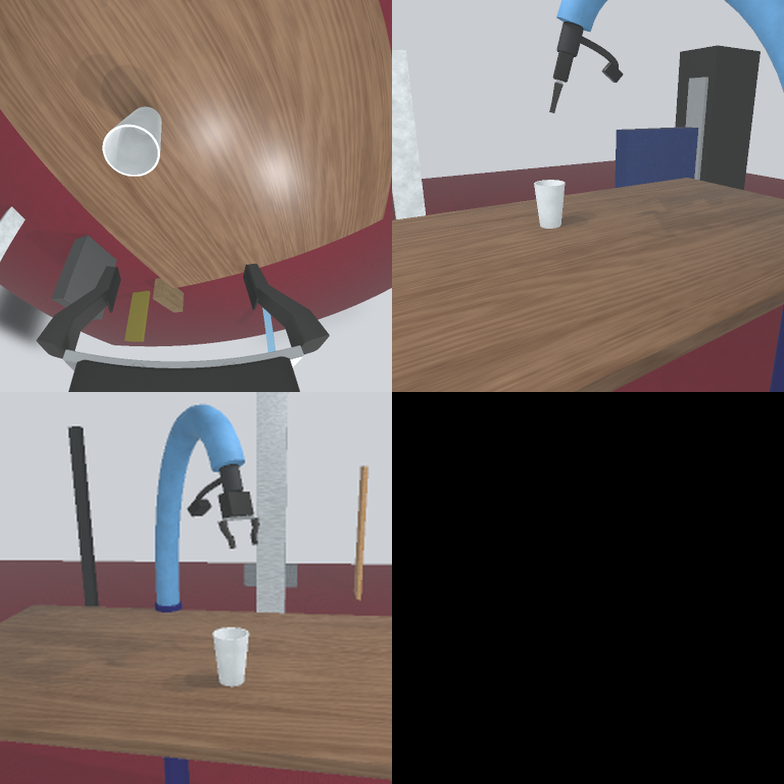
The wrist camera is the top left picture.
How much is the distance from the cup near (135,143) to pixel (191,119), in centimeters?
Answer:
~10.2cm
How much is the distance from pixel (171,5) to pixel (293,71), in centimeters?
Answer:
~21.3cm
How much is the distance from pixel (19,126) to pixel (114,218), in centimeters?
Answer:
~31.1cm
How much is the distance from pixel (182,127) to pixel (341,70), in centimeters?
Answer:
~30.8cm
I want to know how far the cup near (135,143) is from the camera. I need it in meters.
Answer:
~0.342m
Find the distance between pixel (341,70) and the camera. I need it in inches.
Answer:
~11.2in
